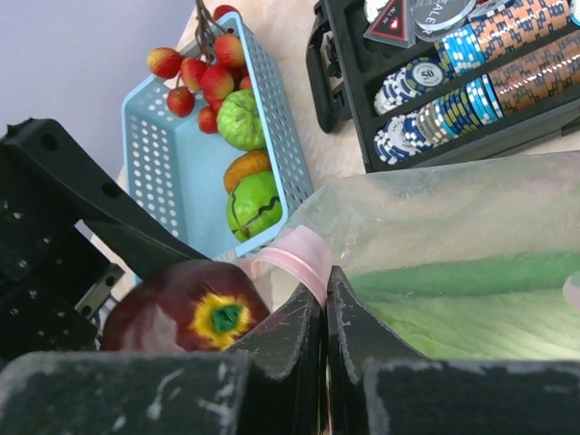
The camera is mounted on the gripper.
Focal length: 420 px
quick check: the long green cucumber at x=506, y=271 or the light blue basket at x=155, y=175 closer to cam?
=> long green cucumber
For this photo, is the white-green long vegetable at x=525, y=329 or the green leafy ball at x=241, y=120 closer to the camera?
=> white-green long vegetable
Is the point at x=482, y=292 more distant from the camera than 110 mm?
=> yes
